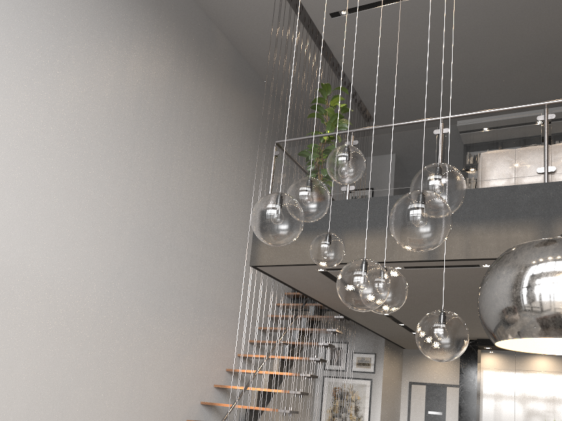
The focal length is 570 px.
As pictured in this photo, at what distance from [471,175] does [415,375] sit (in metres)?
6.13

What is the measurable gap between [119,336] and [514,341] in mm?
4787

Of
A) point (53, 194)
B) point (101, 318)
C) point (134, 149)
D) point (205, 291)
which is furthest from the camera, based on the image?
point (205, 291)

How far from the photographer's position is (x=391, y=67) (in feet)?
26.2

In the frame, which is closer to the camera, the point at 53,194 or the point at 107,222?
the point at 53,194

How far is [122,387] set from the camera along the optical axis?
5409 millimetres

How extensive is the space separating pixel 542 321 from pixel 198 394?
6.01 m

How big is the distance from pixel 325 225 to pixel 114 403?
8.69 feet

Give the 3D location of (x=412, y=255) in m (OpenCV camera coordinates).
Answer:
(1.10, 0.38, 4.78)

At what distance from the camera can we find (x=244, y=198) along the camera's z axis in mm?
7831

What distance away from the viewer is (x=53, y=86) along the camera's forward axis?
506 cm

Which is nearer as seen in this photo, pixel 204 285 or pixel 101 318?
pixel 101 318

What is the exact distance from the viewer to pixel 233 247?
7.47m

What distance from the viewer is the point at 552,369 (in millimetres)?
8150

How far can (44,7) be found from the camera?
16.7 feet

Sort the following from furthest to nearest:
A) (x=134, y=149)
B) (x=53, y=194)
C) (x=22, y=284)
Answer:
(x=134, y=149)
(x=53, y=194)
(x=22, y=284)

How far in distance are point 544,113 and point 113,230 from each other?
3959mm

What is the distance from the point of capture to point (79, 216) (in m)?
5.17

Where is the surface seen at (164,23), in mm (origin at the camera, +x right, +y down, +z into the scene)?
(-1276, -2034, 6580)

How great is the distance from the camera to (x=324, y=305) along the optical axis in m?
6.98

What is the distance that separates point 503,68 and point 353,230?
404 cm

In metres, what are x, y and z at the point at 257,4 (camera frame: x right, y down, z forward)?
(-0.27, -2.40, 7.10)

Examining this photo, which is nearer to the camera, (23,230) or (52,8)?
(23,230)
